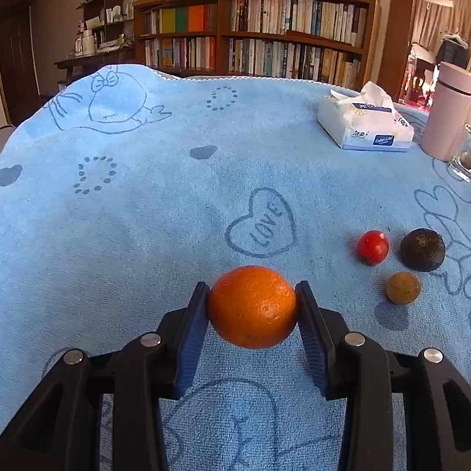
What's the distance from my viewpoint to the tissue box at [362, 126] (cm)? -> around 31.1 centimetres
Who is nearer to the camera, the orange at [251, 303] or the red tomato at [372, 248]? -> the orange
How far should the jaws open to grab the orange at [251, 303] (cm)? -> around 3.6 centimetres
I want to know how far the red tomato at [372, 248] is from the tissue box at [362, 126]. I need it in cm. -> around 19.3 centimetres
